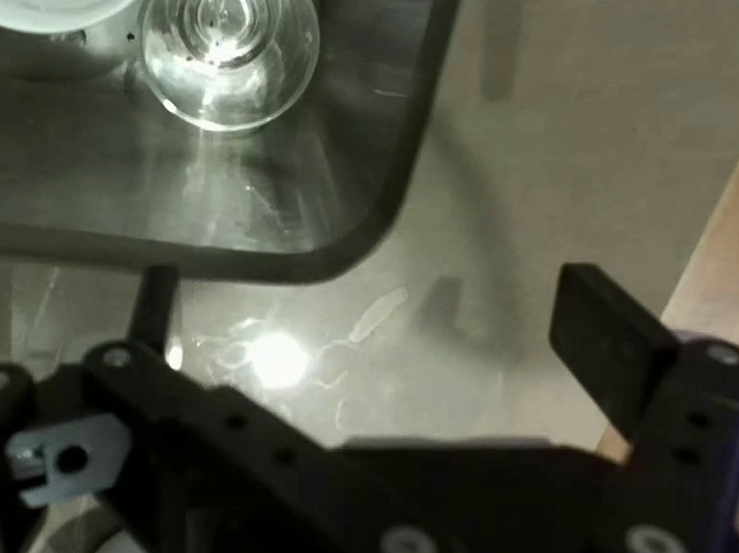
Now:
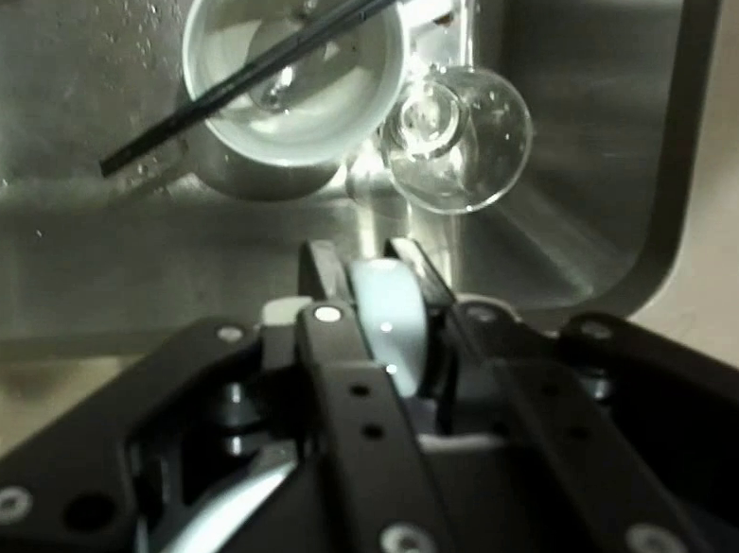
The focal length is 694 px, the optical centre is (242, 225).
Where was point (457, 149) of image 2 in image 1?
[256, 63]
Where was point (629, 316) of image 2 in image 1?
[335, 281]
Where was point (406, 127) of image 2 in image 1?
[205, 24]
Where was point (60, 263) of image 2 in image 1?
out of view
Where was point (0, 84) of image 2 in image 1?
out of view
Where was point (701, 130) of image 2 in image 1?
[448, 64]
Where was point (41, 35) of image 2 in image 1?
out of view
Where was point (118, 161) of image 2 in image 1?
out of view
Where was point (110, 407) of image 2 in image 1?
on the gripper
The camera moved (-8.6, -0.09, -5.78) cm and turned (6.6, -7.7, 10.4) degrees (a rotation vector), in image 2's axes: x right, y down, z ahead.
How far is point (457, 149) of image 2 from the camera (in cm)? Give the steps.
In image 1: (256, 63)
Lens distortion: small
Without the rotation = (256, 63) rotated by (-6.6, 7.7, -10.4) degrees = (326, 136)
Disparity in x = 326 - 457 = -131 px
Pixels from centre = 326 - 242 = 84 px
Depth = (focal length * move right - pixels from centre * move ahead) / disparity = (694 * (-8.6) - 84 * (-5.78)) / (-131) = (-5968.4 - (-485.52)) / (-131) = -5482.88 / (-131) = 41.9 cm
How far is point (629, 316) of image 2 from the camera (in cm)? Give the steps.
In image 1: (335, 281)
Lens distortion: small
Without the rotation = (335, 281) rotated by (-6.6, 7.7, -10.4) degrees = (451, 338)
Disparity in x = 451 - 629 = -178 px
Pixels from centre = 451 - 242 = 209 px
Depth = (focal length * move right - pixels from centre * move ahead) / disparity = (694 * (-8.6) - 209 * (-5.78)) / (-178) = (-5968.4 - (-1208.02)) / (-178) = -4760.38 / (-178) = 26.7 cm
